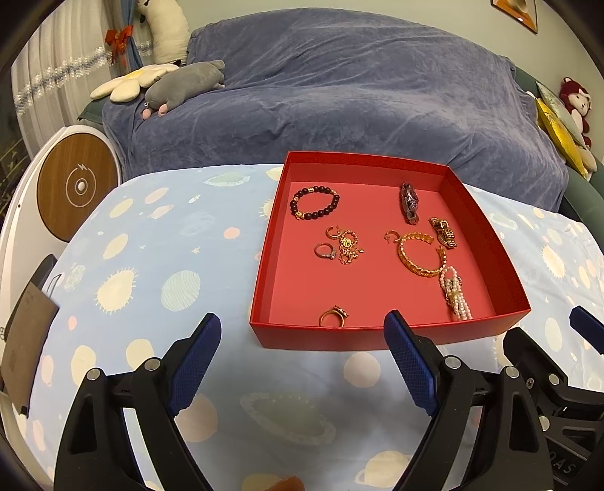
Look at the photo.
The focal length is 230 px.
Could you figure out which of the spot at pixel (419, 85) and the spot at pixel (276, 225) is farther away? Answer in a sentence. The spot at pixel (419, 85) is farther.
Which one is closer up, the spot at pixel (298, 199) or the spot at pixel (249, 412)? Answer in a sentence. That's the spot at pixel (249, 412).
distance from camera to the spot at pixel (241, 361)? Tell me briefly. 171 millimetres, roughly.
